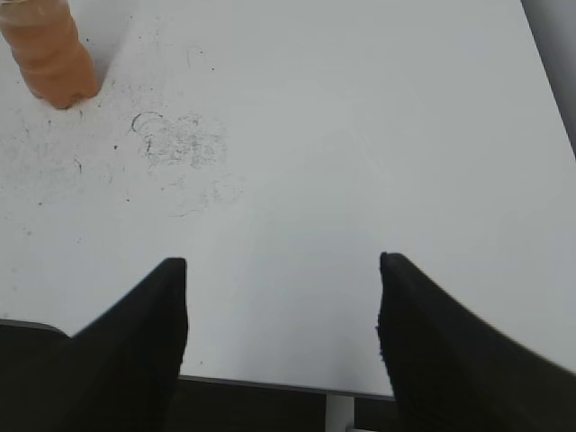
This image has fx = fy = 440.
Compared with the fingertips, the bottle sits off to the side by 0.180 meters left.
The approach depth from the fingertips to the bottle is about 0.262 meters.
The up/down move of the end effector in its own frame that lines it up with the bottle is 0.051 meters up.
